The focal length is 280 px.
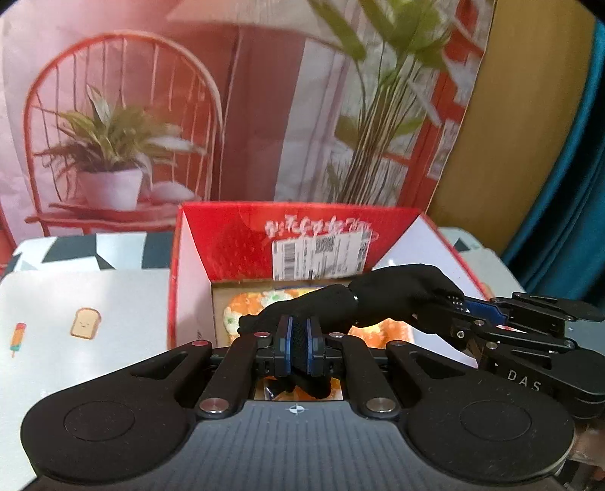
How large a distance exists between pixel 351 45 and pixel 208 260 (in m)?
0.399

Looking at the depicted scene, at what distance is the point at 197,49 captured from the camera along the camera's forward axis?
321mm

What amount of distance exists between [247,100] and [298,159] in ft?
0.474

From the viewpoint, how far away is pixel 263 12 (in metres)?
0.305

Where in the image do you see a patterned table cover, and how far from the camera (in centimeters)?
(94, 286), 29.3 centimeters

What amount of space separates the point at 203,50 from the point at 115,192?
0.962 feet

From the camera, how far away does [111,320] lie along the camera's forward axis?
0.871ft

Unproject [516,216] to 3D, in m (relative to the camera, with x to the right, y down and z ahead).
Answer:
(0.546, -0.083, 0.559)

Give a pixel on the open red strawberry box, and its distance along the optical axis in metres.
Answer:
(235, 241), 0.300 metres

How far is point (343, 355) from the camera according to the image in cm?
8.8

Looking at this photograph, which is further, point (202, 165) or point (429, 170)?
point (429, 170)

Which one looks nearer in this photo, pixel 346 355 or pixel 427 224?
pixel 346 355

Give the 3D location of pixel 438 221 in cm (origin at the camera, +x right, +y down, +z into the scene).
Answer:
(35.1, -7.3, 66.3)

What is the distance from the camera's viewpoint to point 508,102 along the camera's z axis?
42.9cm

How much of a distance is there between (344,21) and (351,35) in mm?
28

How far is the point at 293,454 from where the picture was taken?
0.144 feet

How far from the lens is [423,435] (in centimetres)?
4.5

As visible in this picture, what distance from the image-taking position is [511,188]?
0.532m

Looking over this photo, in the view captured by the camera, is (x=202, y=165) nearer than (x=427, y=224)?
No
